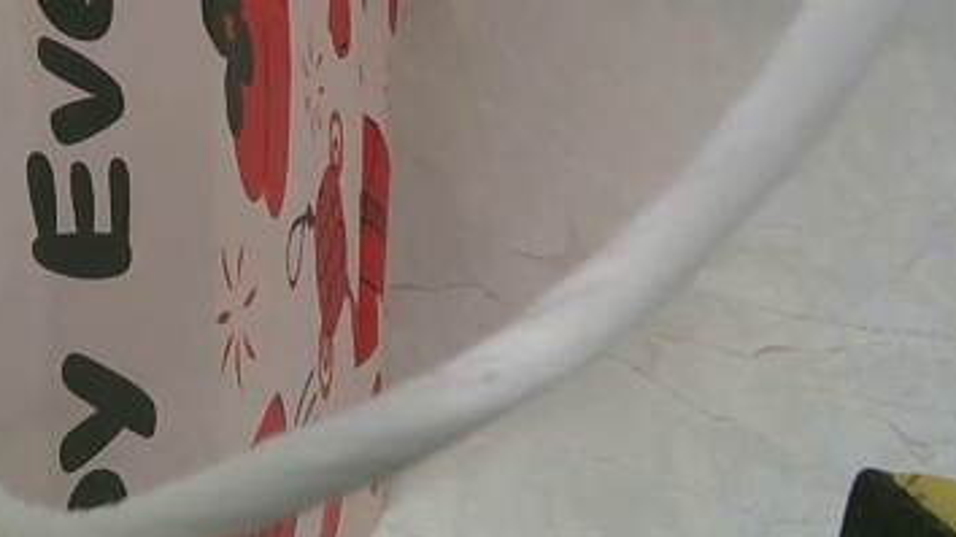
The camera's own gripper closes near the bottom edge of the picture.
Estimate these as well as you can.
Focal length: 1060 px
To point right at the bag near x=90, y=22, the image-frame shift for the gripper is up.
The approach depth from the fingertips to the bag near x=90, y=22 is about 38 mm.
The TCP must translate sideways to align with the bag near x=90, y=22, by 35 mm left.
